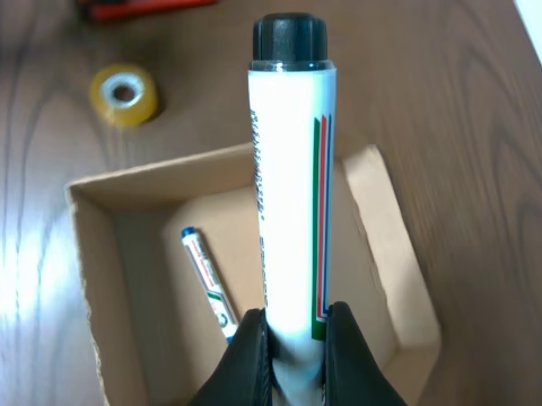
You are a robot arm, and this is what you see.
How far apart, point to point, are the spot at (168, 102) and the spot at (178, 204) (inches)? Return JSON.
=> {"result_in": 4.2}
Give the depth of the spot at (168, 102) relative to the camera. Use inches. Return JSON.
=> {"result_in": 14.7}
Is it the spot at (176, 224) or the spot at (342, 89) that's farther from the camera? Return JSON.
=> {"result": "spot at (342, 89)"}
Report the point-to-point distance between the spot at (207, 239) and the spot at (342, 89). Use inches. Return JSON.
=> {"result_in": 8.7}
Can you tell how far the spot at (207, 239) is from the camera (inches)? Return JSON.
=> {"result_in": 13.5}
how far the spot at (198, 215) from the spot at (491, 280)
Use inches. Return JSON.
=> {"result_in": 12.3}
